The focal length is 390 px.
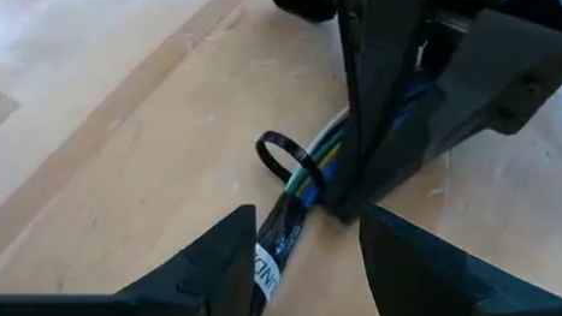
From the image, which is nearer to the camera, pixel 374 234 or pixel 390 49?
pixel 374 234

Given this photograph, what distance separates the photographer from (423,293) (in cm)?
7.1

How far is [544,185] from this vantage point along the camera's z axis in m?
0.164

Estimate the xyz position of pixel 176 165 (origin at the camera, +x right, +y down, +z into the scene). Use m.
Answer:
(-0.043, 0.003, 0.159)

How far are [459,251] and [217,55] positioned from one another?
0.484 ft

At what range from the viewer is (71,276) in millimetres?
134

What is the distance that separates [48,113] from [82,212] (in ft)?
0.175

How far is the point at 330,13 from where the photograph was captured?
0.643 ft

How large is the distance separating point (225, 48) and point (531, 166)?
14.8 cm

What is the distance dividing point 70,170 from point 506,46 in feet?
0.542

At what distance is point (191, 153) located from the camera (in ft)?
0.533

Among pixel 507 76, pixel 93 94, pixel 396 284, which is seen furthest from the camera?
pixel 93 94

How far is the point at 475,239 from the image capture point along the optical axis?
151 millimetres

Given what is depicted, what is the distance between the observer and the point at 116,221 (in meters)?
0.146

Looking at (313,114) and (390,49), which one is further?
(313,114)

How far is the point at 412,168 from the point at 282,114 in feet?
0.204

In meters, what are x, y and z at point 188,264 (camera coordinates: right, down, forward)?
(-0.017, 0.019, 0.069)

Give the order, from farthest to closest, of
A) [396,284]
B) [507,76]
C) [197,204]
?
[197,204] > [507,76] > [396,284]

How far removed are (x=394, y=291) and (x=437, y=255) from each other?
0.56 inches

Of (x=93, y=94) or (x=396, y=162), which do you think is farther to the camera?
(x=93, y=94)

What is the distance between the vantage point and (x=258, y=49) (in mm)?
194

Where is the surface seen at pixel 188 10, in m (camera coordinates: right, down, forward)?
(-0.050, -0.079, 0.205)

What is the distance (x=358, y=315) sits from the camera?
0.442 ft
